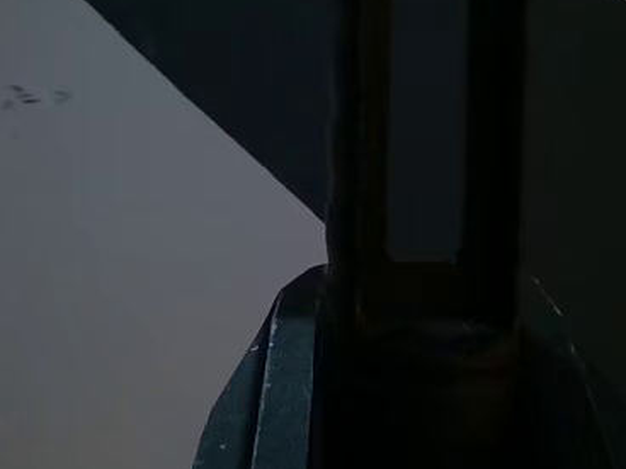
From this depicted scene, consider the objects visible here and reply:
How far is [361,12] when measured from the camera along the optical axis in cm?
7.1

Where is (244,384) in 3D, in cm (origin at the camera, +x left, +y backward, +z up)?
(0.8, -7.8, -1.6)

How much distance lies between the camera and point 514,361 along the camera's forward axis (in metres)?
0.08

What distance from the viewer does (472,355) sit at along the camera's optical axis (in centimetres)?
7.8

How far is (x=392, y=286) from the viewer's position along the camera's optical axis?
0.08 metres

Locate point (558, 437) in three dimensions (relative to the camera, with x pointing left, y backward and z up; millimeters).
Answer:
(-26, -73, -21)

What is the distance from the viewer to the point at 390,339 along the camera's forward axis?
78 mm

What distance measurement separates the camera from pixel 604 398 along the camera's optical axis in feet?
0.25

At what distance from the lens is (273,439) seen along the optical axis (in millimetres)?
71

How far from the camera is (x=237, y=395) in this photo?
7.7 cm

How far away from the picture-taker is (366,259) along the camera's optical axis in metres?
0.08
